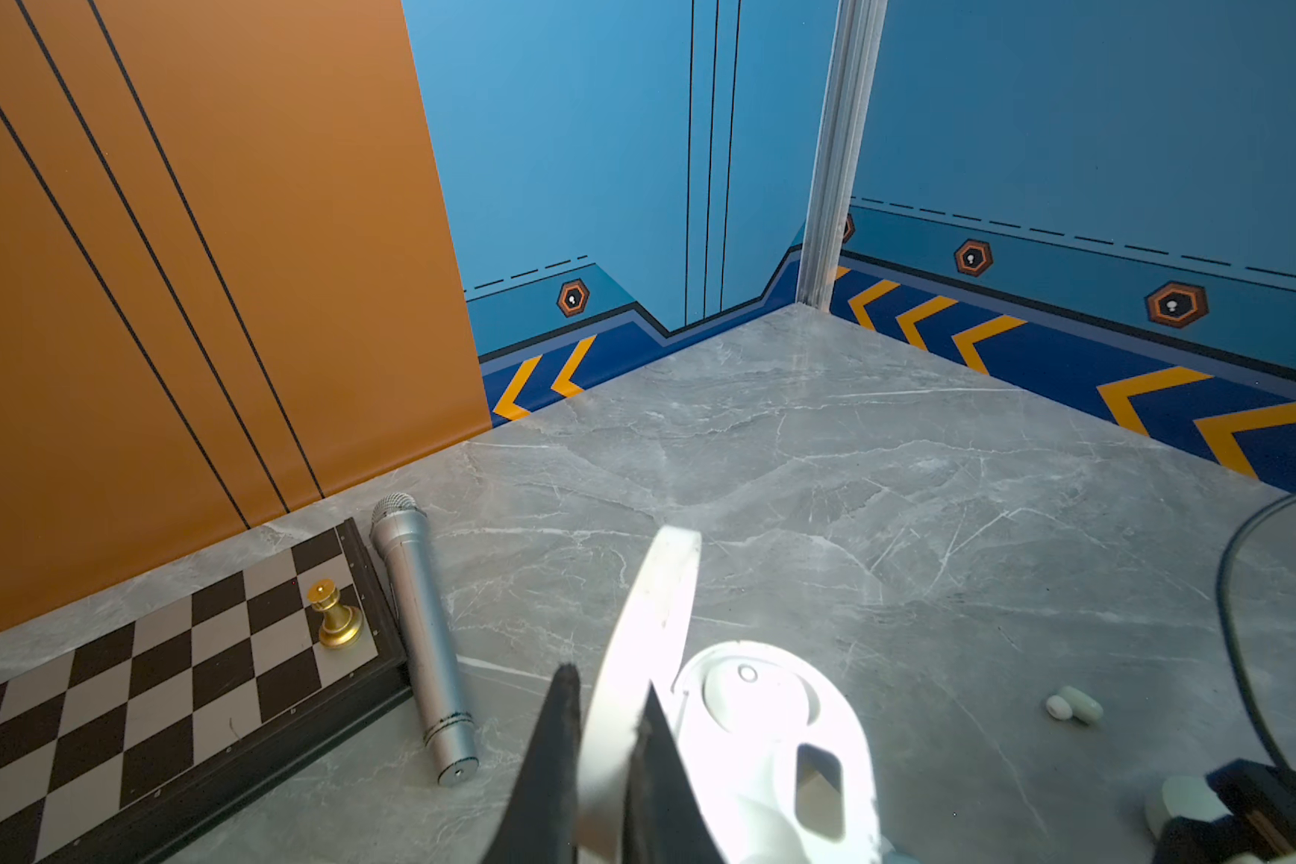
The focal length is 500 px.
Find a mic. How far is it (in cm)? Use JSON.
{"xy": [398, 520], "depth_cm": 43.2}
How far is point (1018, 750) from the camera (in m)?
0.306
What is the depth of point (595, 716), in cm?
7.5
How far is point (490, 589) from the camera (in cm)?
42.5
